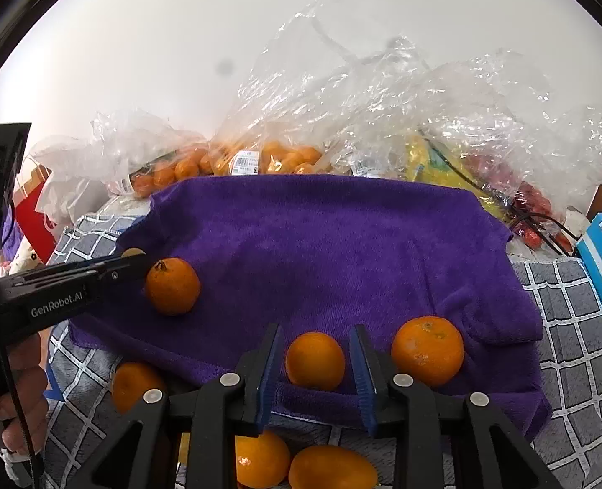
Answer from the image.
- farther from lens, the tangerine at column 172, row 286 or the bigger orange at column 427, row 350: tangerine
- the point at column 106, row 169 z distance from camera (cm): 25.6
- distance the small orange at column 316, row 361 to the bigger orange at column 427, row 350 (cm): 5.7
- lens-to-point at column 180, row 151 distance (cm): 37.2
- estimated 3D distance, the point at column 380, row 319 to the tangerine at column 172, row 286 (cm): 14.6
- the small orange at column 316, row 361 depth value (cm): 11.7
